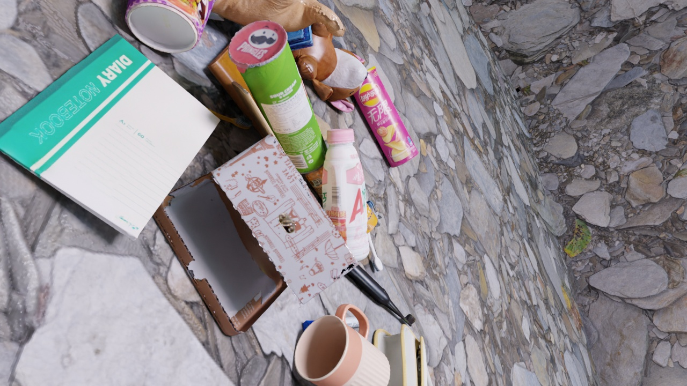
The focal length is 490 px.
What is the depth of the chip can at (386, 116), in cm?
105.8
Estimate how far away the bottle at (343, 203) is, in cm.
74.1
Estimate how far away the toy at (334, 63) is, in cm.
89.2
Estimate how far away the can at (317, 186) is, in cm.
80.5
